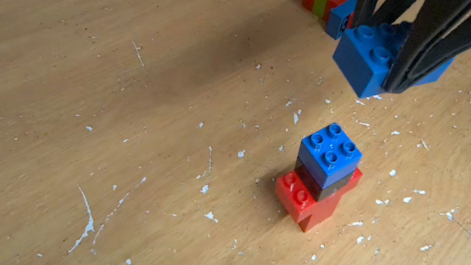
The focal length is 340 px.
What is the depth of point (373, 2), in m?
0.18
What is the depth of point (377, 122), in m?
0.38
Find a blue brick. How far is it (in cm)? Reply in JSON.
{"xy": [329, 154], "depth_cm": 23.4}
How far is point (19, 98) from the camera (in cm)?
34.4
